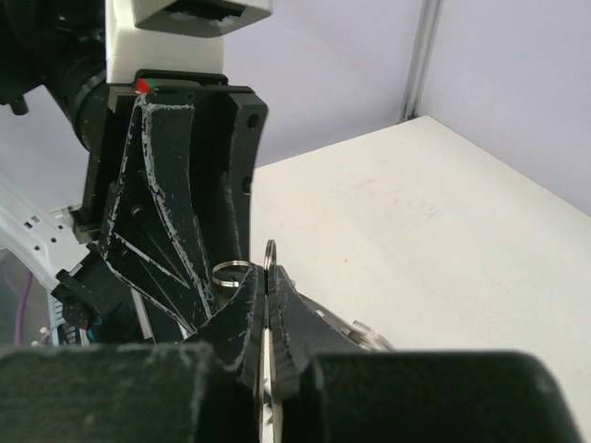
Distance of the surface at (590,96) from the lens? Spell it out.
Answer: six hundred fifty-five millimetres
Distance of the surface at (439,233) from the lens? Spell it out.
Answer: six hundred eighty-four millimetres
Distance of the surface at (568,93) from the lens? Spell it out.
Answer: six hundred eighty-one millimetres
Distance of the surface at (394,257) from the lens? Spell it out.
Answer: six hundred forty-four millimetres
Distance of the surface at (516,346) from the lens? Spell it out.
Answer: five hundred thirty-four millimetres
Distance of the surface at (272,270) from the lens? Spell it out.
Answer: one hundred thirty-seven millimetres
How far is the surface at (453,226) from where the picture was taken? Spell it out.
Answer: six hundred ninety-six millimetres
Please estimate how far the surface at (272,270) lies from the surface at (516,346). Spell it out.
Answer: five hundred sixteen millimetres
